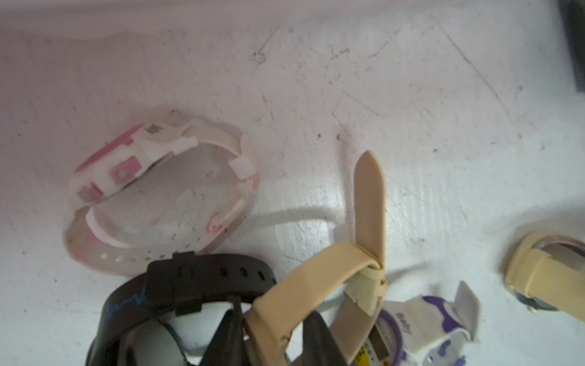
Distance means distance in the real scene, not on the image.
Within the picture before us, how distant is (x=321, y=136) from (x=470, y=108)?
0.061 meters

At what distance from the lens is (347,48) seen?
104 mm

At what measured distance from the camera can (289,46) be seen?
0.332 feet

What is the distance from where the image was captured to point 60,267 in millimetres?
110

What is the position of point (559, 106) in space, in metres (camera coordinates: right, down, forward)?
(0.108, -0.030, 0.121)

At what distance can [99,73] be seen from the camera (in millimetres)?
95

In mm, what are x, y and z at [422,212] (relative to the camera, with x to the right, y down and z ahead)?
(56, 12, 125)

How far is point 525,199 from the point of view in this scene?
13.0 cm

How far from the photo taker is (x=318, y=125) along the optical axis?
0.361 ft

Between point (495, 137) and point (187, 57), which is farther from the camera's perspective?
point (495, 137)

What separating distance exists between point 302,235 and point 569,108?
120 mm

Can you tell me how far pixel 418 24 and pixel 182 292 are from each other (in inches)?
4.80

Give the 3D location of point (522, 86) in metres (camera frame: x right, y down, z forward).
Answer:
(0.091, -0.036, 0.117)

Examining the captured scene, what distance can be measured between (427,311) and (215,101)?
0.114 m

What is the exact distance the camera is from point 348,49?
10.4 cm

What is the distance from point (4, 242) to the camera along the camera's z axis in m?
0.104

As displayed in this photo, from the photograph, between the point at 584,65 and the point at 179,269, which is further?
the point at 584,65

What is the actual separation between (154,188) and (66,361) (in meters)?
0.090

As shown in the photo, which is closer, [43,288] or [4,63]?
[4,63]

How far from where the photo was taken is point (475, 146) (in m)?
0.121

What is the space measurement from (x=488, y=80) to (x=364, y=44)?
5.2 cm
